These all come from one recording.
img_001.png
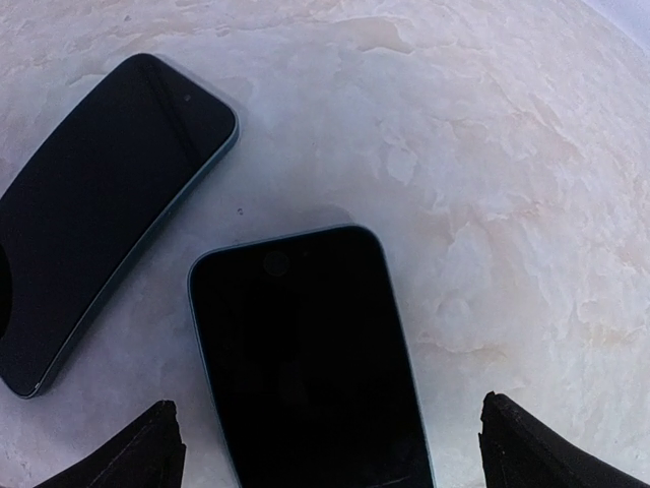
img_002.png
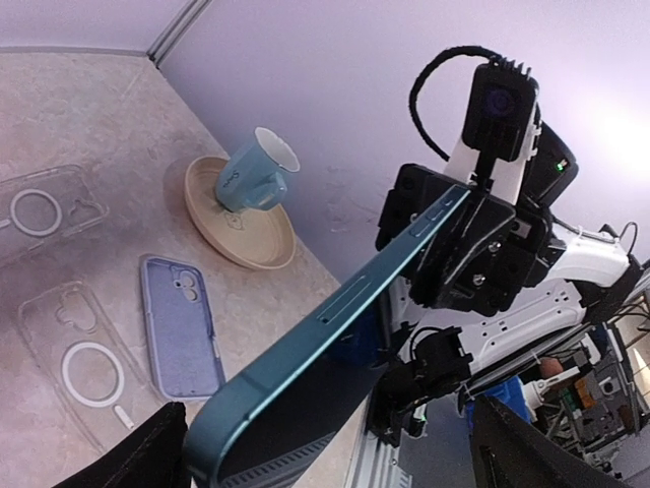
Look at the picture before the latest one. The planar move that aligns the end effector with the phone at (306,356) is 0.3 inches left and 0.1 inches up.
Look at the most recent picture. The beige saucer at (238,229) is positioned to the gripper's left.
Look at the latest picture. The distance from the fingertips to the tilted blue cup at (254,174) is 15.7 inches.
